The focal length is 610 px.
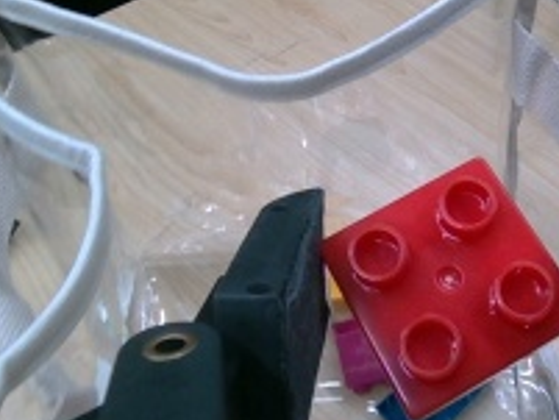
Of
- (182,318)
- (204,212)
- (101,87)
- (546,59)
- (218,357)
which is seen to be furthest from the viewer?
(101,87)

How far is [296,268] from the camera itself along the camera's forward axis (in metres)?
0.08

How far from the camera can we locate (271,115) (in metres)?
0.47

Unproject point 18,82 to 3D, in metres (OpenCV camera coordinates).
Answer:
(-0.101, -0.051, 0.259)

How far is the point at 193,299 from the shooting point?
1.241 ft

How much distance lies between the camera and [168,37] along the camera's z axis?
1.790ft

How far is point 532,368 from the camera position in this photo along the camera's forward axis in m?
0.31

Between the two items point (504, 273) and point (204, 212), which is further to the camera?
point (204, 212)

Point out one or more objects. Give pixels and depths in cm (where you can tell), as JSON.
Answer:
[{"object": "bag", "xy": [265, 70]}, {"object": "red brick", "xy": [451, 282], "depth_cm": 9.1}]

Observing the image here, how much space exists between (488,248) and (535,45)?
159 millimetres

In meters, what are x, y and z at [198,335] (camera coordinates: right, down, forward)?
(-0.009, 0.014, 0.072)

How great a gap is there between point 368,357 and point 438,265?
0.781 ft

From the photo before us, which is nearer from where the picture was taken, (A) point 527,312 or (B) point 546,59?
(A) point 527,312

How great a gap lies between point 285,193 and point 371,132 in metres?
0.08

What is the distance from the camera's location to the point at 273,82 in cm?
18.8

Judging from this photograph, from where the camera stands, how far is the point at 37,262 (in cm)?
41.4

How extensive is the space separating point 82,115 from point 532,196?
0.34 metres

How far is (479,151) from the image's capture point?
0.42 meters
